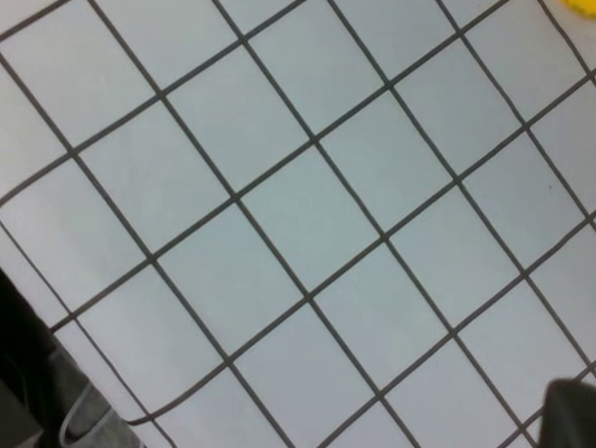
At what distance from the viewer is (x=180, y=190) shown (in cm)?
28.8

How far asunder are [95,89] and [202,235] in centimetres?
6.5

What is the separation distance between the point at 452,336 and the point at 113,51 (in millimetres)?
170

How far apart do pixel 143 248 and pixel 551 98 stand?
180 mm

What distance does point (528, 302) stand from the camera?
12.78 inches

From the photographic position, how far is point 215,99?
0.293 m

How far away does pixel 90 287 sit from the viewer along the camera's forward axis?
278mm

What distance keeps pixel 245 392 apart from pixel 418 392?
6.9 cm

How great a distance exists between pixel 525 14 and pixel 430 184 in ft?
0.278

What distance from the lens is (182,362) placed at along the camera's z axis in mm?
285

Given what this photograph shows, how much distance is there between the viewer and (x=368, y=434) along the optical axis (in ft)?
0.993

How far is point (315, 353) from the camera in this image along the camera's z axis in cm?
29.8

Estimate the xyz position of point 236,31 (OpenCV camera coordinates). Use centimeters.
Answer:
(-2.3, -7.3, 29.7)

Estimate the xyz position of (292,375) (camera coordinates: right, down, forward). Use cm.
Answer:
(-0.2, 5.7, 29.6)

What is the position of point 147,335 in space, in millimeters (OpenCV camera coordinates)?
(-54, 40, 282)

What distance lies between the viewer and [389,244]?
0.309m

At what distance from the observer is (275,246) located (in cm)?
29.7

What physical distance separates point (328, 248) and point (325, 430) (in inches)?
2.71
